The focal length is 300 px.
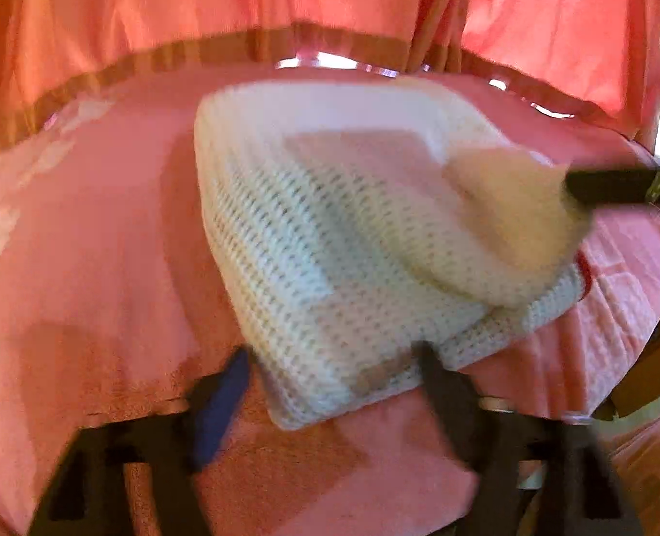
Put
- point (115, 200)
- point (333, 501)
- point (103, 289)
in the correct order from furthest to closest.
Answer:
point (115, 200) → point (103, 289) → point (333, 501)

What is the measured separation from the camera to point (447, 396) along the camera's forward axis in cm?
8.4

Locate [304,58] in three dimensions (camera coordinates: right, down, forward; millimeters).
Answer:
(-47, -394, 463)

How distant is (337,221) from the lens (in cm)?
12.8

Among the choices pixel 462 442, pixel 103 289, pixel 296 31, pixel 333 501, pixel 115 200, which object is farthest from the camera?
pixel 296 31

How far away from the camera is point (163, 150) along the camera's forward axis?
25.6 cm

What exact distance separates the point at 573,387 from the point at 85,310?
1.074 feet

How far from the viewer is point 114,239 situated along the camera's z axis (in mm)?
181

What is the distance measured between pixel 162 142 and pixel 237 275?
9.70 inches

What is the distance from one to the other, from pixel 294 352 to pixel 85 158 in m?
0.352

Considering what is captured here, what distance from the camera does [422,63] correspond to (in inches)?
19.81

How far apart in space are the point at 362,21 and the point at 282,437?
0.572 metres

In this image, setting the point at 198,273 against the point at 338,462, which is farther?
the point at 198,273

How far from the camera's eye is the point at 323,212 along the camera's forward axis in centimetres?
12.8

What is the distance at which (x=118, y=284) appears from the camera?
0.524 feet

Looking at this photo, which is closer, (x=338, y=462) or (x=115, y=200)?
(x=338, y=462)

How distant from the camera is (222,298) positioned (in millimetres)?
164

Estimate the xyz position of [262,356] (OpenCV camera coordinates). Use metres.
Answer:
(-0.027, 0.034, 0.112)

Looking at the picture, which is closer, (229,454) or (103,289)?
(229,454)

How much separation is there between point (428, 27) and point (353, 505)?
0.646 m

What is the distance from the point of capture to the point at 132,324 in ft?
0.476

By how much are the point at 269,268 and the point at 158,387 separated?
0.288 feet

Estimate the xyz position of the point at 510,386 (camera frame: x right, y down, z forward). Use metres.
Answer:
(0.106, 0.069, 0.142)
